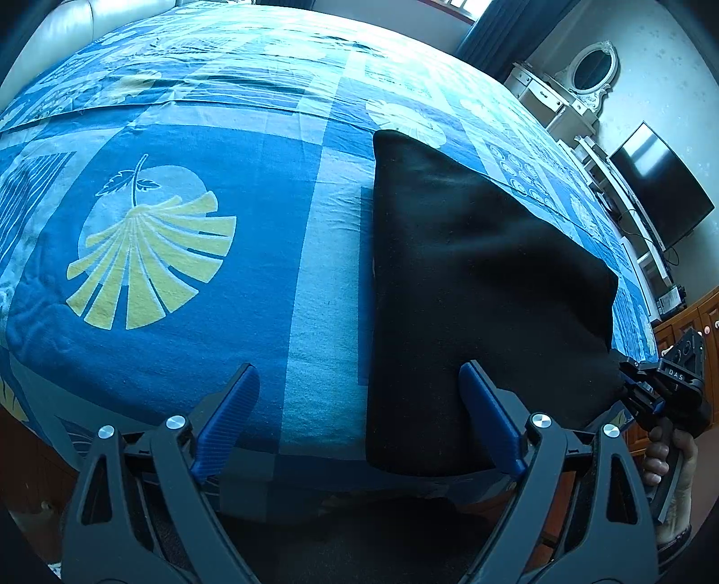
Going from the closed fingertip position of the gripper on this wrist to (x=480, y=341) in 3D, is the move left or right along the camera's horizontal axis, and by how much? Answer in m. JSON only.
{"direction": "right", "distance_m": 0.067}

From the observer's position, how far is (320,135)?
0.24 m

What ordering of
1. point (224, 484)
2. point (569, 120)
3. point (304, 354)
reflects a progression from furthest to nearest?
point (569, 120) > point (304, 354) > point (224, 484)

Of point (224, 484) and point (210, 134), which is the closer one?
point (224, 484)

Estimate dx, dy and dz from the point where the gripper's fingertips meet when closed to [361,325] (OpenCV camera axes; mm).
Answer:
(1, -14, 32)

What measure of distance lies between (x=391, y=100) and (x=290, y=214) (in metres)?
0.31

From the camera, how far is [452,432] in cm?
11.1

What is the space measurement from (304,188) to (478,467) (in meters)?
0.21

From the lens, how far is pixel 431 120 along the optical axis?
35.8 centimetres

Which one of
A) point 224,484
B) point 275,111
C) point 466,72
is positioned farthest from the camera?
point 466,72

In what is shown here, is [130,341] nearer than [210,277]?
Yes

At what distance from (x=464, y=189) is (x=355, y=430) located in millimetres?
189

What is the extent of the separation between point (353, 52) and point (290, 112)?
1.382 ft

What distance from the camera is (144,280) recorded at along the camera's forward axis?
4.98 inches

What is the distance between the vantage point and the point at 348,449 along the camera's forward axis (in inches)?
4.96

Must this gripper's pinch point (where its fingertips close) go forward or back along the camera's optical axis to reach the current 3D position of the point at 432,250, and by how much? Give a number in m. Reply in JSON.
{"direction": "forward", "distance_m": 0.034}

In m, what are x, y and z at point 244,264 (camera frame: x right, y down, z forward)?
(-0.068, -0.016, 0.155)

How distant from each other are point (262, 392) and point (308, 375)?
0.03m

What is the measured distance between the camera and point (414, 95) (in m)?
0.40

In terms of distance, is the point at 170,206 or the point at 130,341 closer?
the point at 130,341

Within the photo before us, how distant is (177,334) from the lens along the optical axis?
0.12 meters

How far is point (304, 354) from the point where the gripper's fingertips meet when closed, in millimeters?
32

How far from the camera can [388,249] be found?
0.540 feet

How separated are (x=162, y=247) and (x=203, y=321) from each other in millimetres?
59

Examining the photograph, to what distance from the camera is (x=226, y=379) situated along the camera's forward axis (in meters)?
0.12

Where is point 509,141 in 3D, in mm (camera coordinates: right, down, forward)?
(322, -321, 467)

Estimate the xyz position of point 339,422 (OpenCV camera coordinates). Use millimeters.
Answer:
(-10, 68, 132)
